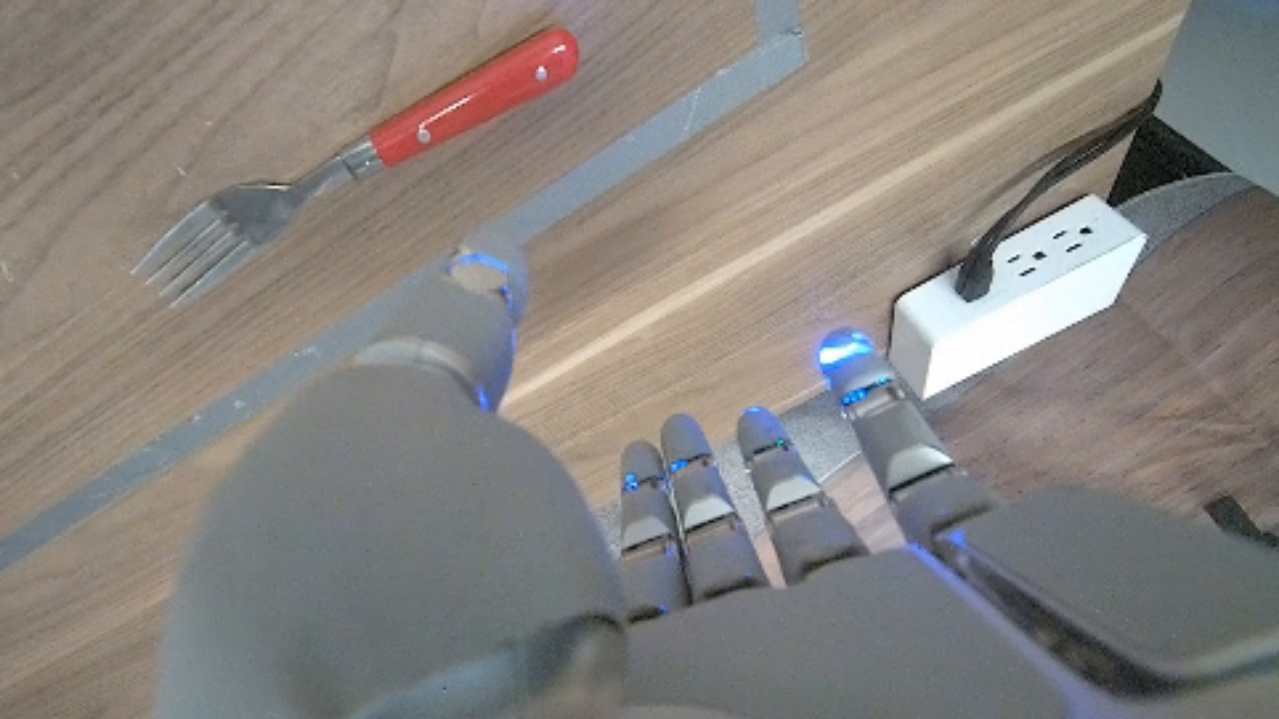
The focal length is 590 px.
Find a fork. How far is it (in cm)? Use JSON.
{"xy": [242, 216], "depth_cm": 24.3}
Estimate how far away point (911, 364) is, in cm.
44.0
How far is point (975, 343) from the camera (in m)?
0.407
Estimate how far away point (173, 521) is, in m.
0.368
